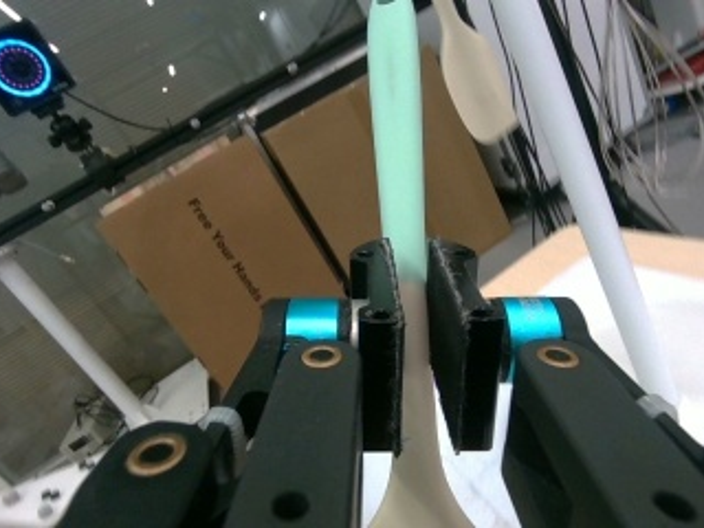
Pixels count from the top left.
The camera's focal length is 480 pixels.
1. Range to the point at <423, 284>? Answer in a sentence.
Along the camera's viewing axis, the point at <423, 284> is 10 cm out.
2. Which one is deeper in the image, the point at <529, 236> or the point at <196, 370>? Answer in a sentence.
As for the point at <196, 370> and the point at <529, 236>, the farther away is the point at <196, 370>.
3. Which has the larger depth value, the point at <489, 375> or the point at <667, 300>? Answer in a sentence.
Between the point at <489, 375> and the point at <667, 300>, the more distant from the lens is the point at <667, 300>.
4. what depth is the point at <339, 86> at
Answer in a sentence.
Relative to the camera, the point at <339, 86> sits at a depth of 197 cm.
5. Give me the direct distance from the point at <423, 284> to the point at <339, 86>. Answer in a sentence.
Measured in 3D, the distance from the point at <423, 284> to the point at <339, 86> is 201 cm.
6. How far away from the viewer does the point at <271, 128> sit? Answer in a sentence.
The point at <271, 128> appears at a camera distance of 180 cm.
